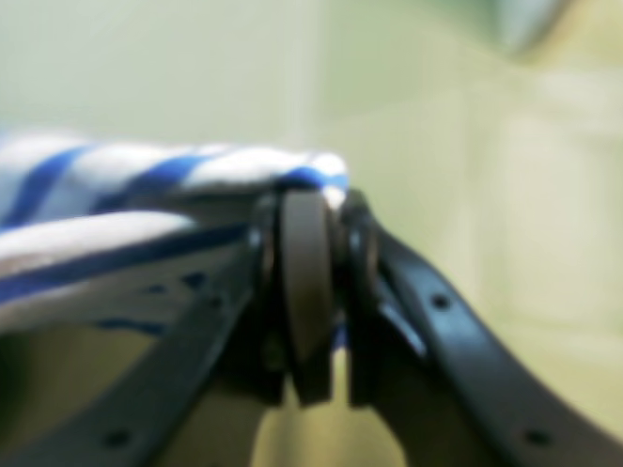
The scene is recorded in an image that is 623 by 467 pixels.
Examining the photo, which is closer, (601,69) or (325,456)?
(325,456)

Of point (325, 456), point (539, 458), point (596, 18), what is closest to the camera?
point (539, 458)

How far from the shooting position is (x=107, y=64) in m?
0.354

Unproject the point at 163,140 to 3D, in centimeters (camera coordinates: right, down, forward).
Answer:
(-9.3, -5.8, 33.1)

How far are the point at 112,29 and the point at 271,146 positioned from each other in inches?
5.63

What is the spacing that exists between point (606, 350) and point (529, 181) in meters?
0.117

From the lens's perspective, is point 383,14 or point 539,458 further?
point 383,14

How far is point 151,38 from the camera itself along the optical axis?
368 mm

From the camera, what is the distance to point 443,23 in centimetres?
40.3

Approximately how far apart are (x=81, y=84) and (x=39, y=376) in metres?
0.194

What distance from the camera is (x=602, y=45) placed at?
0.402 meters

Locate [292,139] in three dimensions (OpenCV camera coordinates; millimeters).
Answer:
(-12, -61, 341)

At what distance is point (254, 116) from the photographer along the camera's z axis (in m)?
0.347

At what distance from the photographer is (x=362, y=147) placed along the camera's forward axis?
34.4cm

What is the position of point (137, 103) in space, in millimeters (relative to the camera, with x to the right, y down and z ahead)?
(-112, -83, 342)

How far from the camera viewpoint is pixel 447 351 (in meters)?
0.070

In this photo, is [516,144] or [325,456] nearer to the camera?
[325,456]

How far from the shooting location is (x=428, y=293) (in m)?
0.083

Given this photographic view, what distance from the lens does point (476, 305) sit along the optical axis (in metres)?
0.301

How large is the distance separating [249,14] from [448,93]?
157 millimetres

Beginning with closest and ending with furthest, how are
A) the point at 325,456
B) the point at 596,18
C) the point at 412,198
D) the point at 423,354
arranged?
the point at 423,354
the point at 325,456
the point at 412,198
the point at 596,18

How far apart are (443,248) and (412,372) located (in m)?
0.248
